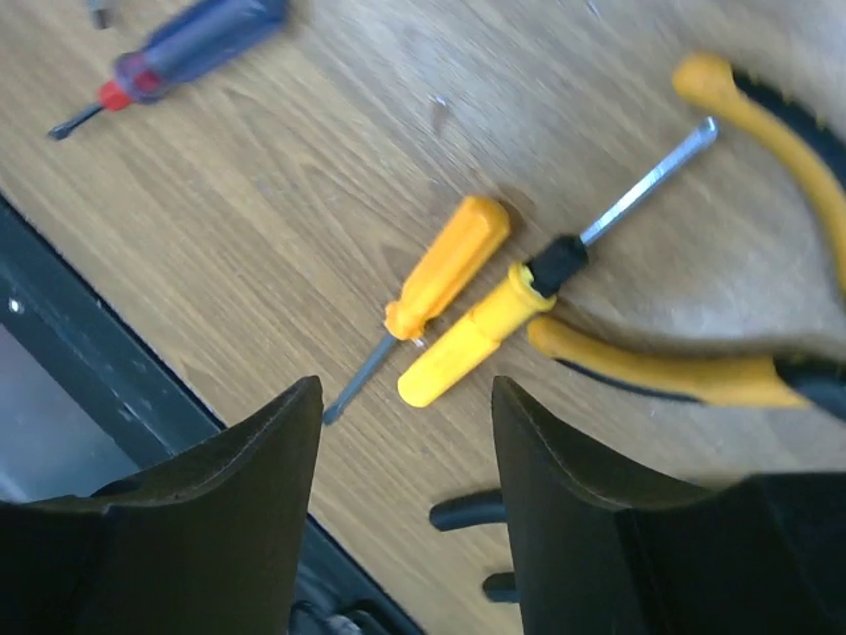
**Question:** Which has fewer pixel columns between it and the image's right edge: the yellow screwdriver near (x=477, y=228) or the pliers near (x=795, y=380)?
**Answer:** The pliers

**Question:** Which sideways error, right or left from the camera's view, does the pliers near (x=795, y=380) have when the gripper is the reference?
**Answer:** Right

